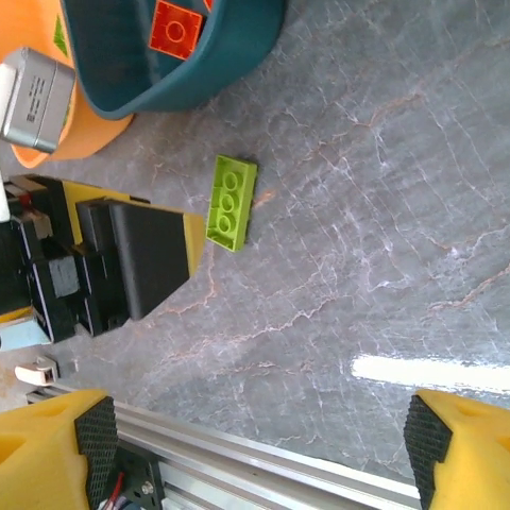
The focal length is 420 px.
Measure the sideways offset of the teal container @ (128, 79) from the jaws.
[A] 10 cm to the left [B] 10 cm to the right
A
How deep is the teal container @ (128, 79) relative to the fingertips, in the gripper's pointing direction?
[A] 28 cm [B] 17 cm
A
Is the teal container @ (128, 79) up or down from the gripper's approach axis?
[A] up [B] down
A
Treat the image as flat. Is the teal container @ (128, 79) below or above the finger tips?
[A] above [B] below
A
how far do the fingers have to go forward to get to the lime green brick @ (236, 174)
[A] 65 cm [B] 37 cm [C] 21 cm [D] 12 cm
C
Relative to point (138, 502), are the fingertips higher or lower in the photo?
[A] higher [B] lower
A
